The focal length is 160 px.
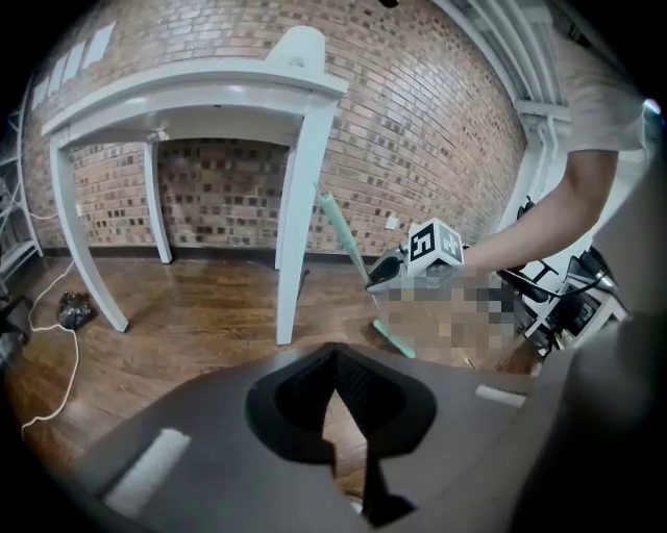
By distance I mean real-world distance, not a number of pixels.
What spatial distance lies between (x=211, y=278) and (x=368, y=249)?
1075 mm

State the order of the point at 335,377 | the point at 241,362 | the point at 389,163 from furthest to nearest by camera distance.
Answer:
the point at 389,163, the point at 241,362, the point at 335,377

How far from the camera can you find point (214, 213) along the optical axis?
73.2cm

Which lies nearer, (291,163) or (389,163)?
(291,163)

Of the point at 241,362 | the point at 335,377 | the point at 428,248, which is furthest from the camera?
the point at 241,362

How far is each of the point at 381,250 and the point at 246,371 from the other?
129.2cm

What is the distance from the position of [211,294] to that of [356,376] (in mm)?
845

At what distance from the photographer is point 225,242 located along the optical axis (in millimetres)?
839

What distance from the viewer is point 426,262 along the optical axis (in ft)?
0.66

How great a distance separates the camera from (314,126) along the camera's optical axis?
0.756ft

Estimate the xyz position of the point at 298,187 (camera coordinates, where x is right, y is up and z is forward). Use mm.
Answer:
(-68, 156, 291)

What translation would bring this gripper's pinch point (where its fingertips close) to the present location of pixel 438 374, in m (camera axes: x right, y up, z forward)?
(0.042, 0.002, -0.053)

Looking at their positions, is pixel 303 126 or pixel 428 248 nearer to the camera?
pixel 428 248

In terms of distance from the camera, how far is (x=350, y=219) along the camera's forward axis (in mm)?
1019

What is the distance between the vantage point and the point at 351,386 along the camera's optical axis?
0.271 feet

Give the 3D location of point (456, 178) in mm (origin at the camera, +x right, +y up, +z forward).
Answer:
(1105, 778, 1076)

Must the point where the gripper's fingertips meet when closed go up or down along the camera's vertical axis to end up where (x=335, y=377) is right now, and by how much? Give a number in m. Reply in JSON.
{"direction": "down", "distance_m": 0.026}

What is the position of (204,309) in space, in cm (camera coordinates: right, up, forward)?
(-57.2, -19.8, 57.8)

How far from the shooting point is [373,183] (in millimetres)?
923

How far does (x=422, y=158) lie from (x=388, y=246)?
0.72m

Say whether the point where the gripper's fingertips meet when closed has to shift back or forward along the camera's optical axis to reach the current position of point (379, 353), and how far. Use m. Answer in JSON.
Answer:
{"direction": "back", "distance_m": 0.022}

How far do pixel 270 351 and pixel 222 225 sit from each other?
0.73 m

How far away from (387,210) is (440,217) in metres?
0.65

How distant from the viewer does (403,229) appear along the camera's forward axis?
1.21m

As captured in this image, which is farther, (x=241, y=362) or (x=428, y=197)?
(x=428, y=197)

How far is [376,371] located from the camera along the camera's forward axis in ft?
0.22

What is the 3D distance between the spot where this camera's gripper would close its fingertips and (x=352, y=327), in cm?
66.6
